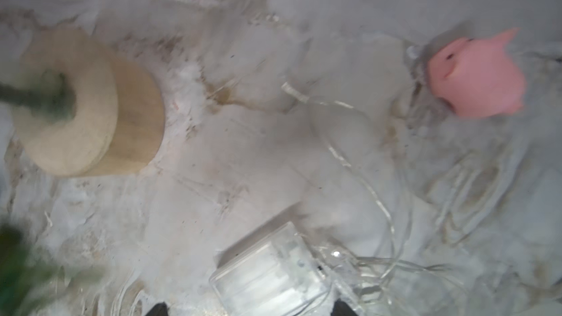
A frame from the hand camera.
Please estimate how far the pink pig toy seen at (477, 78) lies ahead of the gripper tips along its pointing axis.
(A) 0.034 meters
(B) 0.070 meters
B

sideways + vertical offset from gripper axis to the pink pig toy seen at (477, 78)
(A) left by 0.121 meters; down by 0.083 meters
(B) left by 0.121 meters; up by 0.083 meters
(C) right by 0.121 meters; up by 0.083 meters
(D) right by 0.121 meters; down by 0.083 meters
C

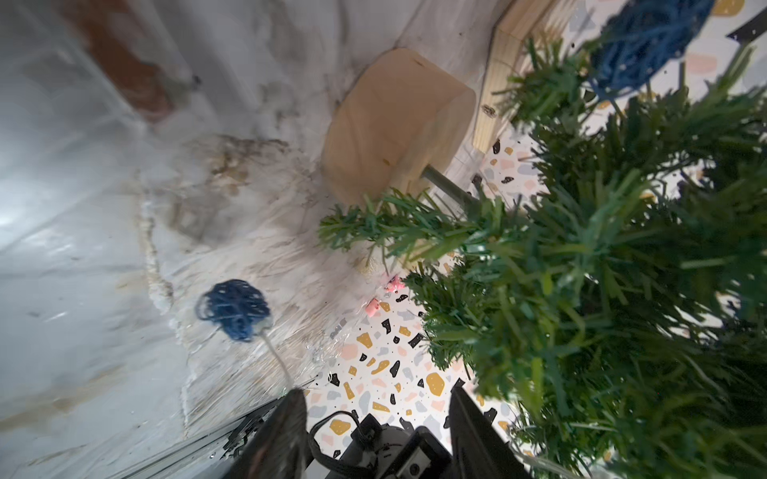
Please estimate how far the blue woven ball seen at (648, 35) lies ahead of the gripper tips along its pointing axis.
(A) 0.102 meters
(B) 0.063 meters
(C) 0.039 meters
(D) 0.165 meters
C

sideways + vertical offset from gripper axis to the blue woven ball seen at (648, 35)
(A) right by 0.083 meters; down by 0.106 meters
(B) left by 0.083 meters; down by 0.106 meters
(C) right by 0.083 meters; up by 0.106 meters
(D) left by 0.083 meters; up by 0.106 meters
C

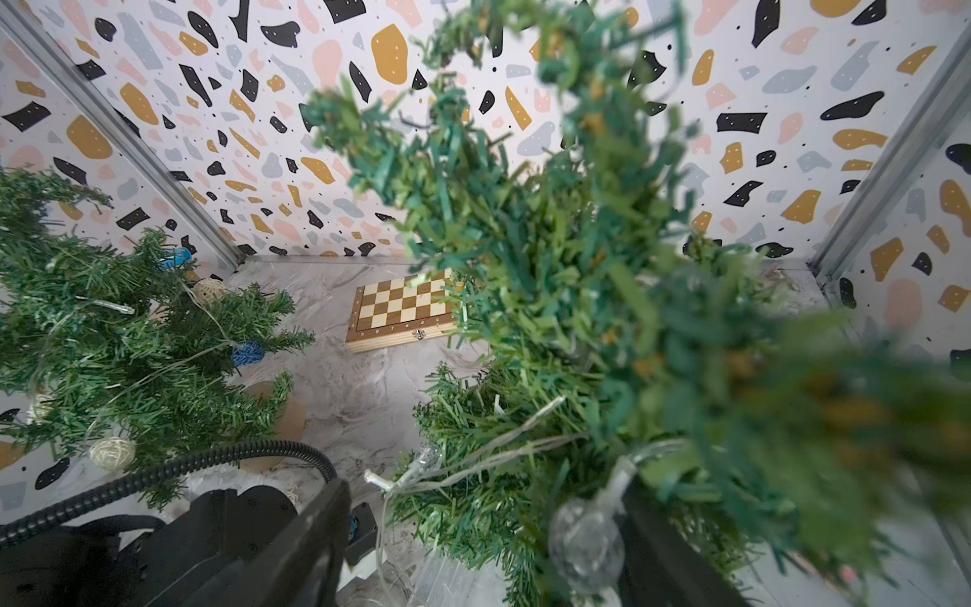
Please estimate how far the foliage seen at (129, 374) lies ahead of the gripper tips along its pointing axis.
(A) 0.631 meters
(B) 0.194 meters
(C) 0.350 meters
B

